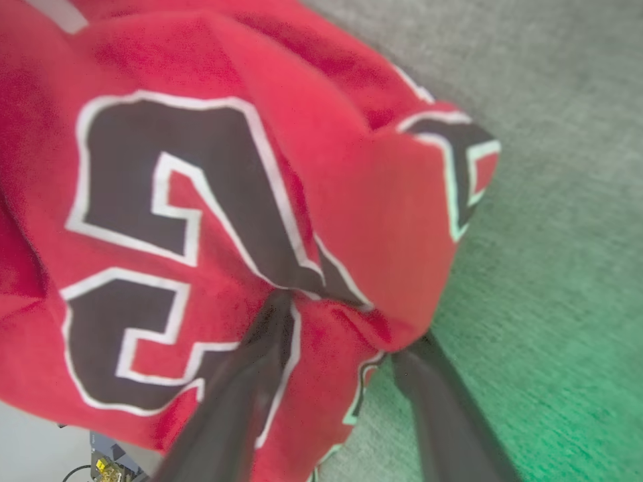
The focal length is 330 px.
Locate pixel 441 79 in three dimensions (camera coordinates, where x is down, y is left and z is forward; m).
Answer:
(-0.035, -0.026, 0.069)

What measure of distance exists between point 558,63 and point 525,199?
1.04 inches

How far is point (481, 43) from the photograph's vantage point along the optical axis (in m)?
0.065

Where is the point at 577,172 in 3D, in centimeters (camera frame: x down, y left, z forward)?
(-1.3, -5.0, 6.2)

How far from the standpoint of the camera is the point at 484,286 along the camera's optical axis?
2.89 inches

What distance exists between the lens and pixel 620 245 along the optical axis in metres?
0.061

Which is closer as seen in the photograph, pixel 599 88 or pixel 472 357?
pixel 599 88

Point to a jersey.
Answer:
[169, 167]

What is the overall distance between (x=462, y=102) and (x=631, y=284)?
1.94 inches

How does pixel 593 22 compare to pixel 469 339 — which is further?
pixel 469 339

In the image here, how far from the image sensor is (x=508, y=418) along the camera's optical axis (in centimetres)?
8.0

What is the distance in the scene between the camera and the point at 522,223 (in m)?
0.067

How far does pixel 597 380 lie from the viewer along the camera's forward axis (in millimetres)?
67

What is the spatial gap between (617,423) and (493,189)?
0.191 feet

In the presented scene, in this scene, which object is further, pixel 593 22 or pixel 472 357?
pixel 472 357

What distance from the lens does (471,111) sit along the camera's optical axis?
0.222 ft

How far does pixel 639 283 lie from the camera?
6.0 centimetres

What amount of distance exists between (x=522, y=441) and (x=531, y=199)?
61 mm
